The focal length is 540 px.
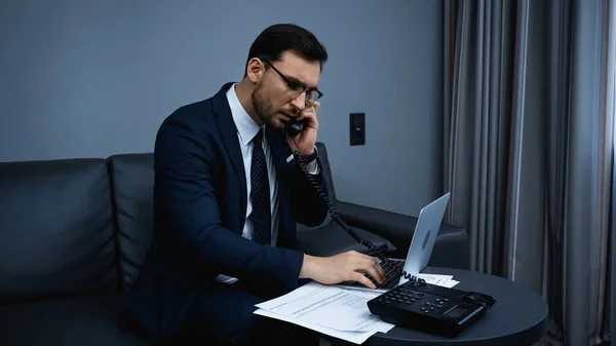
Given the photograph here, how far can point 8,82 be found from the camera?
1.92 meters

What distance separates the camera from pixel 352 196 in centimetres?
271

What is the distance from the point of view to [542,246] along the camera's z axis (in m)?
2.31

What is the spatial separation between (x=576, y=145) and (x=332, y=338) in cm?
149

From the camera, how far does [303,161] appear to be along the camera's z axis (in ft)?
5.33

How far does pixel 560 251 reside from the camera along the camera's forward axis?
2.21m

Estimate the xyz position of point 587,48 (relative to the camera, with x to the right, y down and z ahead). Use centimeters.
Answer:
(105, -47, 203)

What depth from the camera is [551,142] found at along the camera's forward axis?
2.20m

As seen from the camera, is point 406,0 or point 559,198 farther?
point 406,0

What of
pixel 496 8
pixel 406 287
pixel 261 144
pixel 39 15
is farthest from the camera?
pixel 496 8

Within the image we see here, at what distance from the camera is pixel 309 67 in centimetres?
149

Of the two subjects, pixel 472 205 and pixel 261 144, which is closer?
pixel 261 144

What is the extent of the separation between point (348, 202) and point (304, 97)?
1.03m

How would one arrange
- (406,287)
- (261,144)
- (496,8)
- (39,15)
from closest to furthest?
(406,287), (261,144), (39,15), (496,8)

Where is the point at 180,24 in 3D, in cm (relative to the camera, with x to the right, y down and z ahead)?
(-52, -60, 218)

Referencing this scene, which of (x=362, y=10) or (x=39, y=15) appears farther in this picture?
(x=362, y=10)

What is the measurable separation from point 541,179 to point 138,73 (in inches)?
67.6

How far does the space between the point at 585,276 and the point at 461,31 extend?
1.22 m

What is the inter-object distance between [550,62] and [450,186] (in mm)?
786

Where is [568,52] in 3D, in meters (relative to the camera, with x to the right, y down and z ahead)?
(1.02, -0.47, 2.11)

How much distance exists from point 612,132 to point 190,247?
1666mm

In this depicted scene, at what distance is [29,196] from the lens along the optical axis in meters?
1.70

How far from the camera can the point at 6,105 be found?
6.31 ft
